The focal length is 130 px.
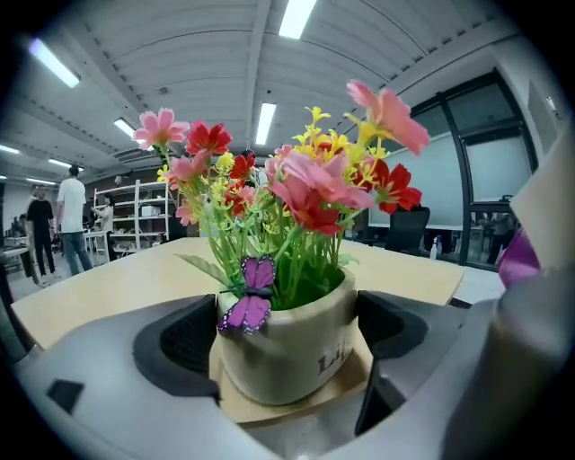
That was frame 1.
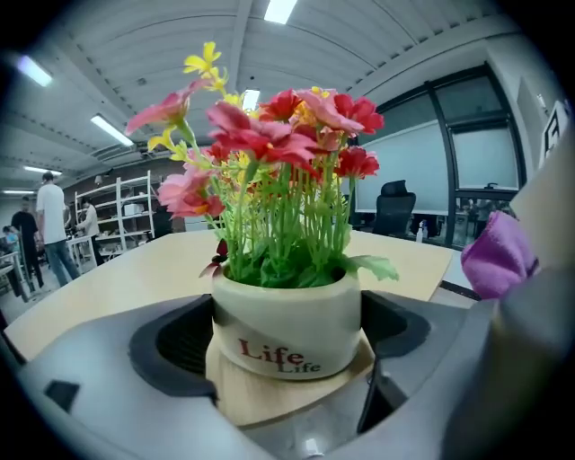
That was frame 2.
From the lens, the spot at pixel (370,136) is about 2.12 m away.
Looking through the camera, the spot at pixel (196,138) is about 2.93 m away.
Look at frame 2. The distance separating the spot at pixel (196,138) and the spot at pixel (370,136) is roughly 4.30 m.
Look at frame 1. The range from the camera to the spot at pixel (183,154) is 3.08 m.
